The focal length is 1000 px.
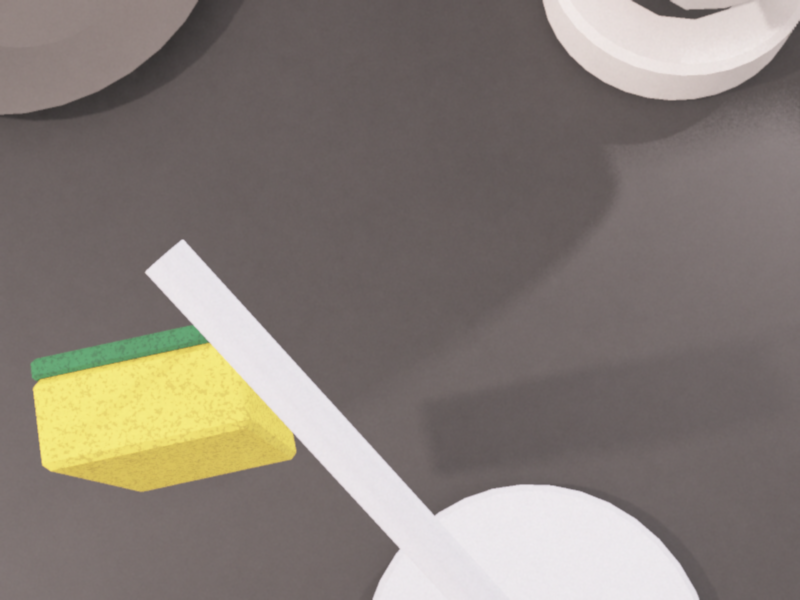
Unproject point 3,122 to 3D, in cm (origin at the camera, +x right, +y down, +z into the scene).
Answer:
(-21.1, -9.5, 53.2)

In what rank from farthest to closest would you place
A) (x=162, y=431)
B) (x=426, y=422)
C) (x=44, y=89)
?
(x=44, y=89) → (x=426, y=422) → (x=162, y=431)

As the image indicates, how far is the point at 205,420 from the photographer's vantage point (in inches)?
10.89

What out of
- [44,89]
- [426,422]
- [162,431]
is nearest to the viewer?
[162,431]

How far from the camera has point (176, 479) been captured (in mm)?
350

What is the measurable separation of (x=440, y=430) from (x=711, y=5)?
0.231m

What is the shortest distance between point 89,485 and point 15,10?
262mm

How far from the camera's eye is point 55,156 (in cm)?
52.5

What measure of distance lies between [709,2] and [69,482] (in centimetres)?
37.1

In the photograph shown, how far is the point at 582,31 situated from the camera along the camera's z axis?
0.497 meters

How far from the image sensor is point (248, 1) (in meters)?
0.544

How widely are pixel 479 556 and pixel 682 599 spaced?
0.092 meters

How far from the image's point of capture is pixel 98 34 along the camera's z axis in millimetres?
534

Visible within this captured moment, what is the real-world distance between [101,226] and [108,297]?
1.51 inches

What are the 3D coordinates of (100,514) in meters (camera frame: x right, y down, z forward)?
(-0.143, 0.103, 0.477)

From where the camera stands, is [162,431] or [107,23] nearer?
[162,431]

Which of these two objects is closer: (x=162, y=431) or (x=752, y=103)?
(x=162, y=431)

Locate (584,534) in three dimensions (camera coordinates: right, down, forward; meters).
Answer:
(0.084, 0.106, 0.453)

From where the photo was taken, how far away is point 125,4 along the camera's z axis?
540 millimetres

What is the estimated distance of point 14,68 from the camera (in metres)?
0.529

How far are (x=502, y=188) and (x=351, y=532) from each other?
18.7 cm

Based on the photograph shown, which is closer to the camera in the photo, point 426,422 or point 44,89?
point 426,422

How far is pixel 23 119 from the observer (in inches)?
20.93
